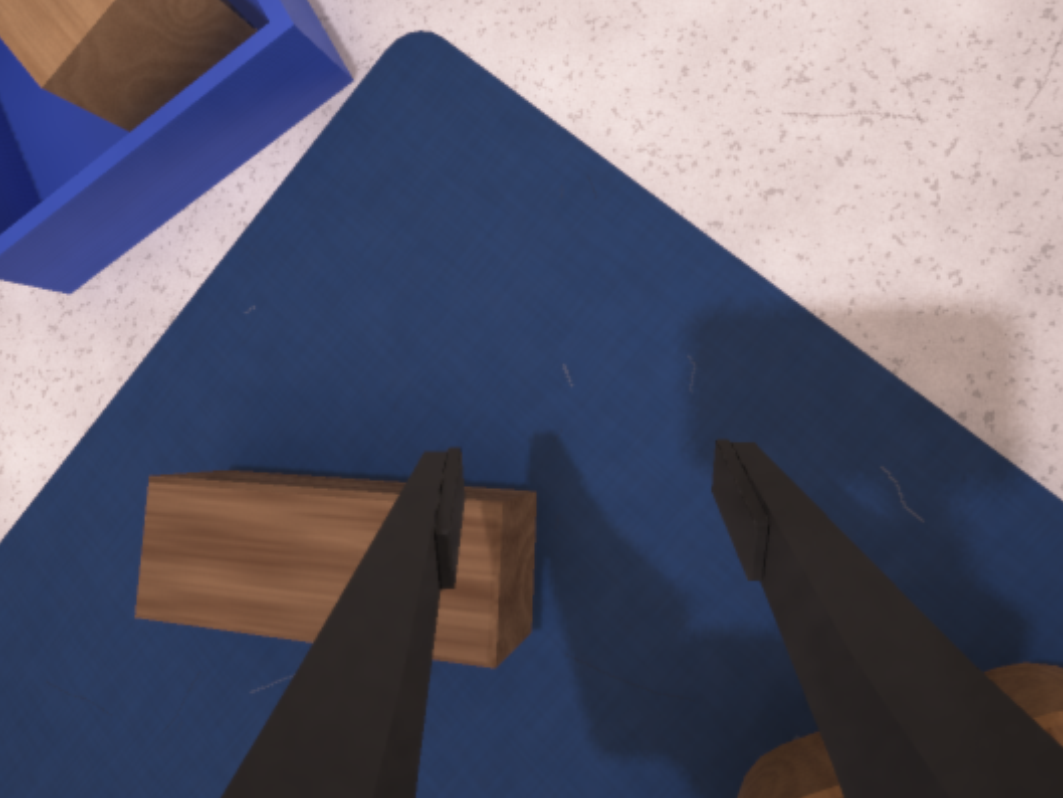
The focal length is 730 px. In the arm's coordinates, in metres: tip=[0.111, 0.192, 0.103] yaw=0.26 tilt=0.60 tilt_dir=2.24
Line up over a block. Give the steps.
Block: pixel (312, 551)
Going straight down, the gripper lands at: (624, 459)
Gap right in the image ~ -0.067 m
Gap up in the image ~ -0.018 m
Image right, in the arm's axes = (cos(yaw), sin(yaw)) = (cos(0.26), sin(0.26)) = (0.966, 0.257)
Image up, in the arm's axes = (-sin(yaw), cos(yaw)) = (-0.257, 0.966)
Move = gap right * image right + gap up * image up = -0.067 * (0.966, 0.257) + (-0.018) * (-0.257, 0.966) = (-0.060, -0.035) m
Target = tip + move = (0.111, 0.192) + (-0.060, -0.035) = (0.051, 0.157) m
Distance to move = sqrt((-0.060)**2 + (-0.035)**2) = 0.069 m
Lined up before the move (within 0.02 m)? 0.069 >= 0.02, so no
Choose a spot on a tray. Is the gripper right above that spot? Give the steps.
Tray: pixel (49, 139)
Going straight down, the gripper lands at: (624, 459)
Gap right in the image ~ -0.187 m
Gap up in the image ~ 0.109 m
Image right, in the arm's axes = (cos(yaw), sin(yaw)) = (cos(0.26), sin(0.26)) = (0.966, 0.257)
Image up, in the arm's axes = (-sin(yaw), cos(yaw)) = (-0.257, 0.966)
Move = gap right * image right + gap up * image up = -0.187 * (0.966, 0.257) + 0.109 * (-0.257, 0.966) = (-0.209, 0.057) m
Target = tip + move = (0.111, 0.192) + (-0.209, 0.057) = (-0.098, 0.249) m
Distance to move = sqrt((-0.209)**2 + 0.057**2) = 0.217 m
Lined up (within 0.02 m)? 0.217 >= 0.02, so no
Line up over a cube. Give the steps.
Cube: pixel (101, 3)
Going straight down, the gripper lands at: (624, 459)
Gap right in the image ~ -0.119 m
Gap up in the image ~ 0.117 m
Image right, in the arm's axes = (cos(yaw), sin(yaw)) = (cos(0.26), sin(0.26)) = (0.966, 0.257)
Image up, in the arm's axes = (-sin(yaw), cos(yaw)) = (-0.257, 0.966)
Move = gap right * image right + gap up * image up = -0.119 * (0.966, 0.257) + 0.117 * (-0.257, 0.966) = (-0.145, 0.082) m
Target = tip + move = (0.111, 0.192) + (-0.145, 0.082) = (-0.034, 0.274) m
Distance to move = sqrt((-0.145)**2 + 0.082**2) = 0.167 m
Lined up before the move (within 0.02 m)? 0.167 >= 0.02, so no
